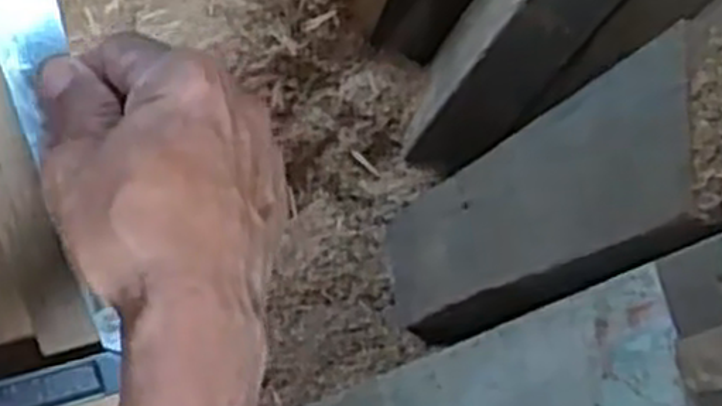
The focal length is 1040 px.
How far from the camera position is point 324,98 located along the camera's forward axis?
3.783 ft

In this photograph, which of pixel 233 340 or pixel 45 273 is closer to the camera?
pixel 233 340

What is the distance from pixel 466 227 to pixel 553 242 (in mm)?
166

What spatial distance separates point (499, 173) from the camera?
2.823 feet

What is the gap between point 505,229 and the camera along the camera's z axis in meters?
0.838

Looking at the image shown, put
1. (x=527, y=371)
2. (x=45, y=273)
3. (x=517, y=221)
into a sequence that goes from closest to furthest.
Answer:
(x=45, y=273)
(x=527, y=371)
(x=517, y=221)

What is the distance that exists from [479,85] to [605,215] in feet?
1.072

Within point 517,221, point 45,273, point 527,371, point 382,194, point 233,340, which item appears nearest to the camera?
point 233,340

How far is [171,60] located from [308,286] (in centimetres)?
74.7

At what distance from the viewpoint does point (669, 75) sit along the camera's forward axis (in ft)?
2.060

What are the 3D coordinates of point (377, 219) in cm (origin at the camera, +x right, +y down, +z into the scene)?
(1.8, 1.8, 110.8)

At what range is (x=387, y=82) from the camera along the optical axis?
3.704 ft

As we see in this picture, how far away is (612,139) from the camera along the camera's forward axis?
0.694 m

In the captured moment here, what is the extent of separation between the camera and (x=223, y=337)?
1.137 feet

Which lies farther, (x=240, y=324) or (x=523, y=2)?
(x=523, y=2)

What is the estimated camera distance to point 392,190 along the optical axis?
3.649 ft

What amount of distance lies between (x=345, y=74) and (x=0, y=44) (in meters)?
0.758

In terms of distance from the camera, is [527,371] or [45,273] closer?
[45,273]

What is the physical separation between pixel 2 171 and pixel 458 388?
0.435 meters

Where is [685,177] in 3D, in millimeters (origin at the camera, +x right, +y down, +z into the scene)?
(189, -15, 603)

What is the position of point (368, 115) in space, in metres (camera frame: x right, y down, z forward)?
(0.008, -0.095, 1.129)

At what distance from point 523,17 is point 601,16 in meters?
0.065

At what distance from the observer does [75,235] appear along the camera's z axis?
354 millimetres
